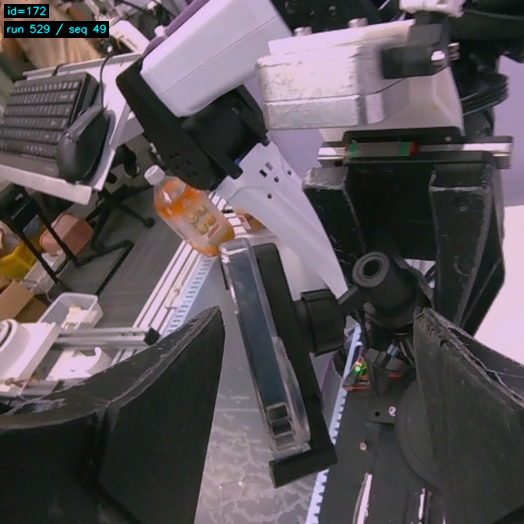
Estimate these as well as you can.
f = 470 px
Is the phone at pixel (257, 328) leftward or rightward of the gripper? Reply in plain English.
Confirmed: left.
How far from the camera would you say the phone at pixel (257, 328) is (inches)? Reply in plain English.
About 6 inches.
